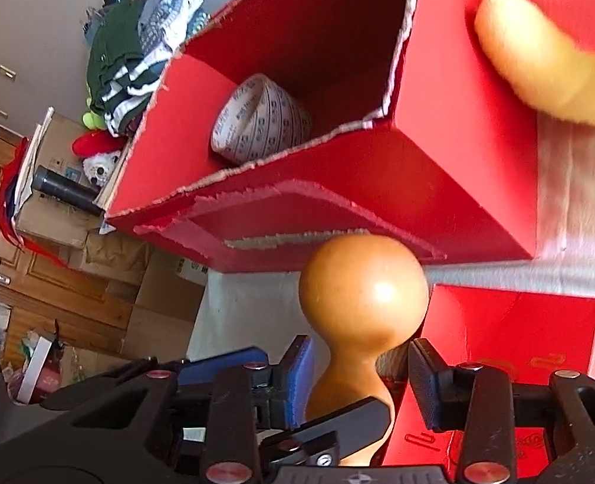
From the camera, how far is the point at (70,59)? Answer in a sentence.
Answer: Looking through the camera, the point at (70,59) is about 116.9 centimeters away.
In this image, is the point at (278,114) over 10 centimeters away from the camera? True or false?
Answer: True.
How far into the scene is the point at (233,379), counting from the camera? Answer in a sentence.
Answer: The z-distance from the camera to the point at (233,379) is 8.8 centimeters.
I'm trying to tell which is farther from the camera, the point at (32,67) or the point at (10,321). Answer in a sentence.
Answer: Given the point at (32,67) and the point at (10,321), the farther one from the lens is the point at (10,321).
Please tell me the depth of the point at (78,187) as seen from the camera. Answer in a sentence.
Answer: The distance from the camera to the point at (78,187) is 91.3 centimeters.
How far would I have to move to get from the point at (10,321) to the point at (59,339) in a straight line? Answer in a sentence.
Answer: From the point at (10,321) to the point at (59,339) it is 32.2 centimeters.
